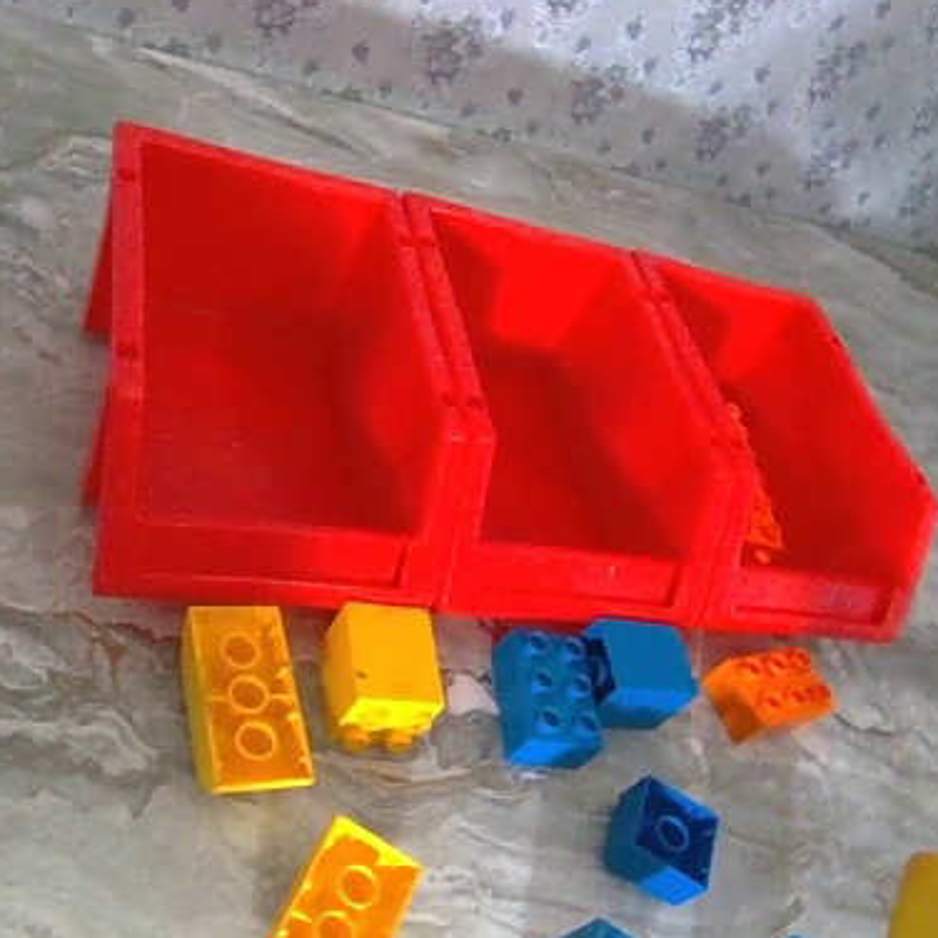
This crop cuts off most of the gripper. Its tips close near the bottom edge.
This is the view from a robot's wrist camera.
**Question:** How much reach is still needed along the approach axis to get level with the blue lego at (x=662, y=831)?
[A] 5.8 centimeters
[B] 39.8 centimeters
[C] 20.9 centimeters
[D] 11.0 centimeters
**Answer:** C

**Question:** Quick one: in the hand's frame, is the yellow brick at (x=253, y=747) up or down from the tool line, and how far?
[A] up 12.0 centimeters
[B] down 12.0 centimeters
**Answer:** B

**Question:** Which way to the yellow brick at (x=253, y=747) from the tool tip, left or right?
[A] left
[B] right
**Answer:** A

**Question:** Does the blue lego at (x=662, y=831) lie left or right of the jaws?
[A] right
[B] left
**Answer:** A

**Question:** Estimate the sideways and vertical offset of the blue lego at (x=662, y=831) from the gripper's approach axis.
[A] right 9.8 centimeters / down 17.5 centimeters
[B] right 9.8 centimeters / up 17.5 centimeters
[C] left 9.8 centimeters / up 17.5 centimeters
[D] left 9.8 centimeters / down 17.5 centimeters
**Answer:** A

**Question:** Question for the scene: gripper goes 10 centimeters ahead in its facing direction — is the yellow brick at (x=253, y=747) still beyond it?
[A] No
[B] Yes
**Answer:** B

